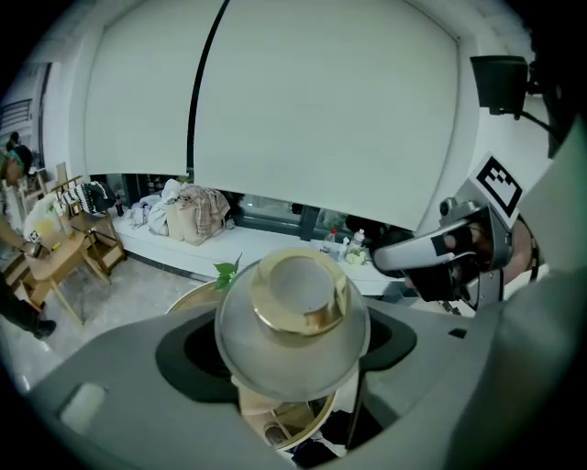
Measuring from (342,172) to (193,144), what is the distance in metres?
0.92

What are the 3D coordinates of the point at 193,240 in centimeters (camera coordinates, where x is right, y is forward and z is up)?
(-59.7, 73.2, -4.7)

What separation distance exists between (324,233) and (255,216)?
585 mm

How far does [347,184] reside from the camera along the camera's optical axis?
0.80 m

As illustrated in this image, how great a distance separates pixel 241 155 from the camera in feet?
2.34

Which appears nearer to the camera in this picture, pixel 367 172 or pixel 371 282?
pixel 367 172

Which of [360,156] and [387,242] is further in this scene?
[387,242]

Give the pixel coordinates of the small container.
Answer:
(293, 294)

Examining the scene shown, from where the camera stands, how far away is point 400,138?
63.4 cm

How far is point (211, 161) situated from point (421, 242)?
0.98m

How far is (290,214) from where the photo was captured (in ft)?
3.81

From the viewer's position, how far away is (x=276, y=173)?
768mm

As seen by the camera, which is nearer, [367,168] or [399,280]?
[367,168]

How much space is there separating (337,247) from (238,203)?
0.88 m

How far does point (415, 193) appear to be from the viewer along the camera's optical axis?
808mm

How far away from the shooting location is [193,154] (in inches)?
27.30

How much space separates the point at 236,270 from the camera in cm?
43.1

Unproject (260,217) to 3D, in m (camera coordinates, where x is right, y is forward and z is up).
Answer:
(-0.269, 1.130, 0.134)
